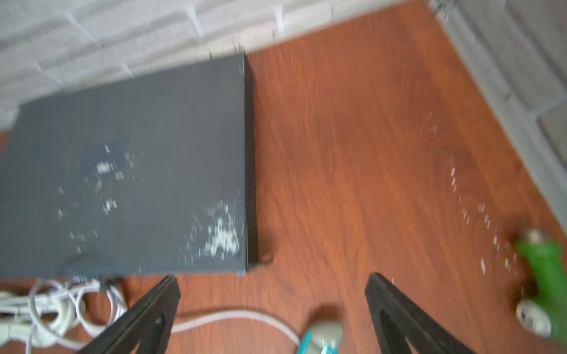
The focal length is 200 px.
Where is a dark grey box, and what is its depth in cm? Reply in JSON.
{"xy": [127, 165], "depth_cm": 28.2}
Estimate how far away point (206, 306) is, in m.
0.25
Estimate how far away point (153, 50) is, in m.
0.37
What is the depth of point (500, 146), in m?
0.23
